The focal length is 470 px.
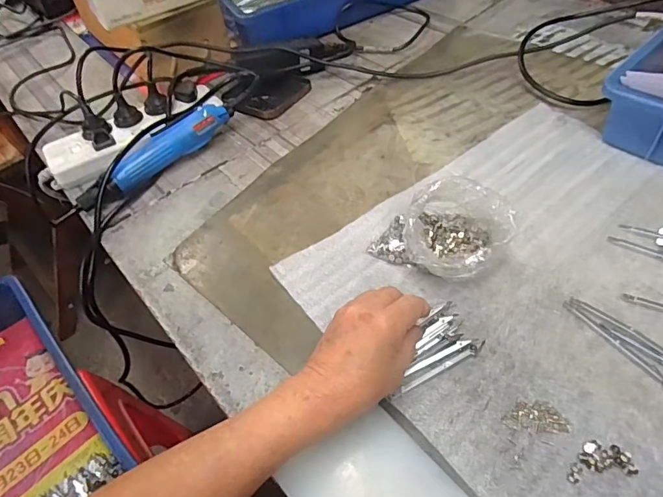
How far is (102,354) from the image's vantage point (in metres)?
1.168

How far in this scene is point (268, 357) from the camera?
41.0cm

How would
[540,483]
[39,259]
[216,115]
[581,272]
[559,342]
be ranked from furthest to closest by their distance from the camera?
[39,259], [216,115], [581,272], [559,342], [540,483]

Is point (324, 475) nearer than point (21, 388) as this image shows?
Yes

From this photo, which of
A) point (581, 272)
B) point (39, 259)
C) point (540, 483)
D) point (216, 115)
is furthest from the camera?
point (39, 259)

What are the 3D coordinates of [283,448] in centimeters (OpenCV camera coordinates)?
(-3.0, 12.8, 29.9)

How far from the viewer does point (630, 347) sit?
0.377m

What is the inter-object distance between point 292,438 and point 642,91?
18.16 inches

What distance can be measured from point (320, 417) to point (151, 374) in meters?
0.943

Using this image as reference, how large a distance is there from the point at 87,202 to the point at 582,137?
573 millimetres

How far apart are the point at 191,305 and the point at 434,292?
23.1cm

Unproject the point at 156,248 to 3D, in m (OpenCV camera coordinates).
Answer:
(-0.187, 0.000, 0.502)

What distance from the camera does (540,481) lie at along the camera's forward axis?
1.067ft

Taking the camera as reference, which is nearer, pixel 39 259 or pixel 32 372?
pixel 32 372

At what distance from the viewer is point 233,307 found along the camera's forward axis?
44.4 cm

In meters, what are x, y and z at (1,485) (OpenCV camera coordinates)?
(-0.364, 0.261, 0.516)

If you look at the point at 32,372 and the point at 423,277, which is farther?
the point at 32,372

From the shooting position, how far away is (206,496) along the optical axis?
279mm

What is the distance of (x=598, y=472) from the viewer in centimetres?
32.5

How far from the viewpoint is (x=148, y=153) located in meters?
0.547

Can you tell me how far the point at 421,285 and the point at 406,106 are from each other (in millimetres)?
280

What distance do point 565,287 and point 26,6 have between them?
1047 millimetres

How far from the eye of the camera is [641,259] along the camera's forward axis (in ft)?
1.415
